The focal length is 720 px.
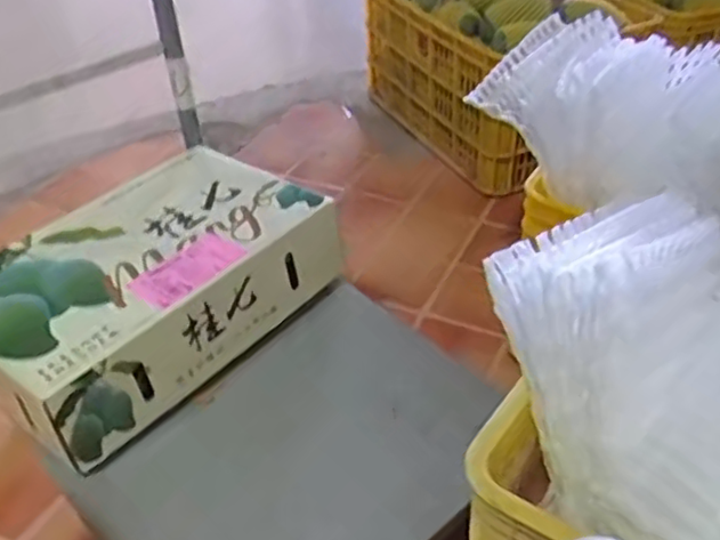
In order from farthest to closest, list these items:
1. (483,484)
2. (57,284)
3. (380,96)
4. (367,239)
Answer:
(380,96) → (367,239) → (57,284) → (483,484)

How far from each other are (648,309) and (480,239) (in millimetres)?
769

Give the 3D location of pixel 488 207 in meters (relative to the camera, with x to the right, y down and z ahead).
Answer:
(0.246, -0.120, 1.365)

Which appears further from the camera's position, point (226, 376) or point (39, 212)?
point (39, 212)

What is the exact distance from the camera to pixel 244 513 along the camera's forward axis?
866 millimetres

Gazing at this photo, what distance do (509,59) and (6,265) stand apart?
71.1 cm

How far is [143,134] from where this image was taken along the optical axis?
5.194ft

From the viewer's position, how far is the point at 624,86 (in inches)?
37.76

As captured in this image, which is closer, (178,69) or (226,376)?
(226,376)

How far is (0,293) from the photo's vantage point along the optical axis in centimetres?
84.9

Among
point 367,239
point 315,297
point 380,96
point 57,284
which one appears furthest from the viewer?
point 380,96

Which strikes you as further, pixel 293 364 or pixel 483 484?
pixel 293 364

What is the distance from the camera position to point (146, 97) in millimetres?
1533

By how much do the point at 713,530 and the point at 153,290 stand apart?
62.4 centimetres

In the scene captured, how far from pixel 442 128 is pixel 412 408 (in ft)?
2.595

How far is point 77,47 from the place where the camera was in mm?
1694

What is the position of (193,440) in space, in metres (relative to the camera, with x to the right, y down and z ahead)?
(-0.198, 0.203, 0.874)

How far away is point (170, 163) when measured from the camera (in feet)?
3.538

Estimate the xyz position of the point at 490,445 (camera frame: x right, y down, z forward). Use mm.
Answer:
(112, 151, 611)

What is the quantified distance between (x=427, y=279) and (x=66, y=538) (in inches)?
29.29

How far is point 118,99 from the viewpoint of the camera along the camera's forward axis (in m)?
1.538

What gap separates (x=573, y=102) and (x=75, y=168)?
44.25 inches

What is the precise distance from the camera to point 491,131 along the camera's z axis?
1365mm
